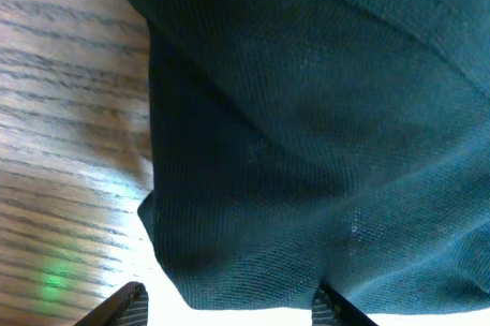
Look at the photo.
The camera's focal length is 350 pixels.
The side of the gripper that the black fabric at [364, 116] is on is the right.
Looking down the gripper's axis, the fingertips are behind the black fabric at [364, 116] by 1.1 cm.
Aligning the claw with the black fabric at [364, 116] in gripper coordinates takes 3.2 cm to the right and 4.9 cm up.
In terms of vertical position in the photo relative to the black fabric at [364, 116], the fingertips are further down.
